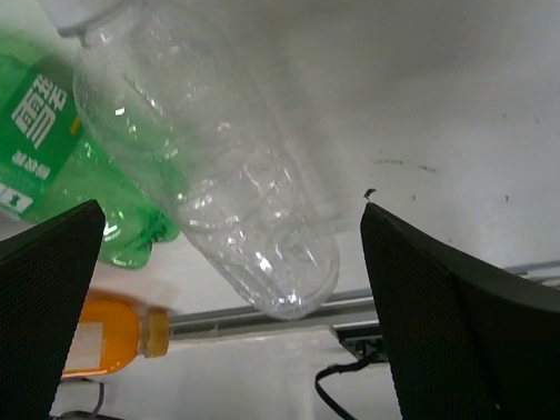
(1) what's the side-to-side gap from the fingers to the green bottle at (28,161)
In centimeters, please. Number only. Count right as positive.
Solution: -8.2
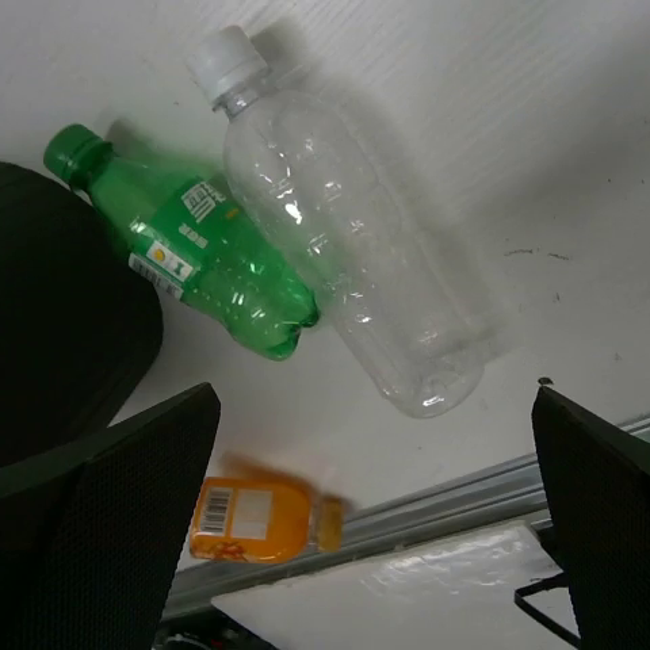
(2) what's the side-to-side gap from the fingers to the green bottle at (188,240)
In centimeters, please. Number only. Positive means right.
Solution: -9.8
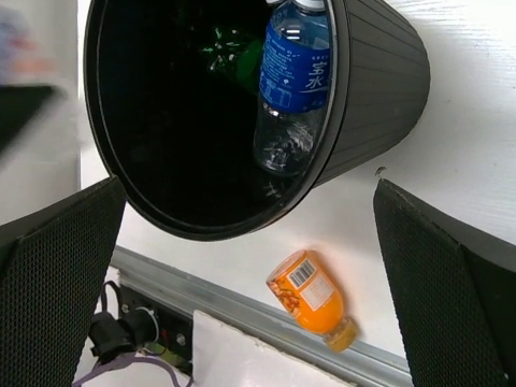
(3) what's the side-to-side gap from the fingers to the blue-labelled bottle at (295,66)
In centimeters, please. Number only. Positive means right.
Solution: 2.7
